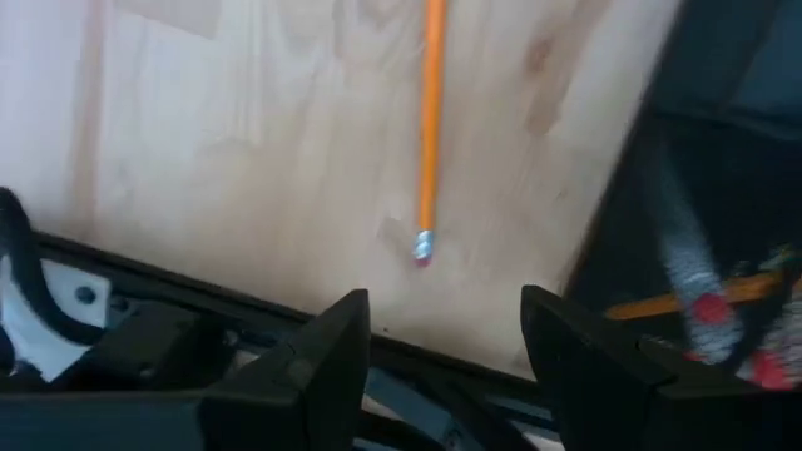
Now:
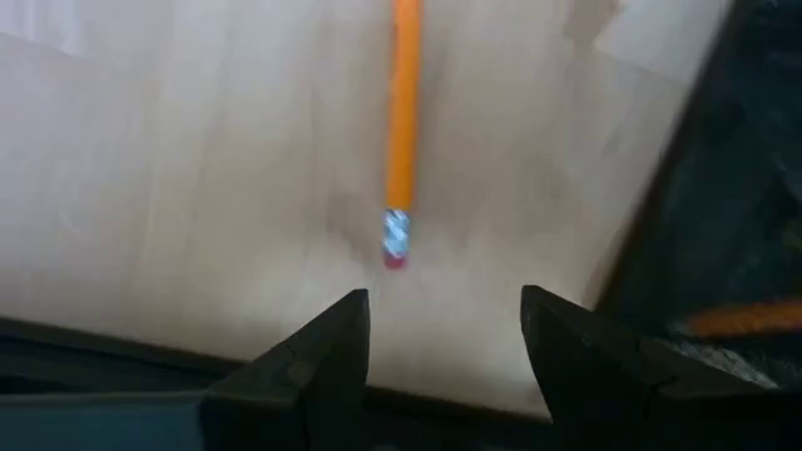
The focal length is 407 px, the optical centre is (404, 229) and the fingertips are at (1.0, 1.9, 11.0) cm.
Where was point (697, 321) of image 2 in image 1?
[613, 311]
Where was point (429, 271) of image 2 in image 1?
[445, 269]
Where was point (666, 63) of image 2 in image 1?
[594, 149]
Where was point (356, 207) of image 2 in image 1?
[399, 228]
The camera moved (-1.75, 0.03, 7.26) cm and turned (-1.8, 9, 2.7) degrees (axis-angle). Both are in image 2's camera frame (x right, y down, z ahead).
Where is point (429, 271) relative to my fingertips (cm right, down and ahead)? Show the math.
Same point in image 1: (445, 269)
Lens distortion: small
Without the rotation = (445, 269) rotated by (1.8, -9, -2.7) degrees = (382, 256)
Shift in x = 382 - 429 = -47 px
Pixels from centre = 382 - 404 = -22 px
Depth = (focal length · move right - pixels from centre · move ahead) / shift = (407 · (-1.75) - (-22) · 7.26) / (-47) = (-712.25 - (-159.72)) / (-47) = -552.53 / (-47) = 11.8 cm
Right of the camera = (x - centre x) · depth / focal length = (429 - 404) · 11.8 / 407 = 0.7 cm
Down from the camera = (y - centre y) · depth / focal length = (271 - 229) · 11.8 / 407 = 1.2 cm
Offset = (right, down, depth) - fingertips = (0.7, 1.2, 11.8) - (1.0, 1.9, 11.0) = (-0.3, -0.7, 0.8) cm
Is that point where the fingertips would close? maybe
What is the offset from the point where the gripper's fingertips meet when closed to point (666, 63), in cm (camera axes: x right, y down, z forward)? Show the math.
Same point in image 1: (594, 149)
Lens distortion: small
Without the rotation = (594, 149) rotated by (1.8, -9, -2.7) degrees = (518, 134)
Shift in x = 518 - 666 = -148 px
Pixels from centre = 518 - 404 = 114 px
Depth = (focal length · move right - pixels from centre · move ahead) / shift = (407 · (-1.75) - 114 · 7.26) / (-148) = (-712.25 - 827.64) / (-148) = -1539.89 / (-148) = 10.4 cm
Right of the camera = (x - centre x) · depth / focal length = (666 - 404) · 10.4 / 407 = 6.7 cm
Down from the camera = (y - centre y) · depth / focal length = (63 - 229) · 10.4 / 407 = -4.2 cm
Offset = (right, down, depth) - fingertips = (6.7, -4.2, 10.4) - (1.0, 1.9, 11.0) = (5.7, -6.1, -0.6) cm
Is that point where the fingertips would close? no
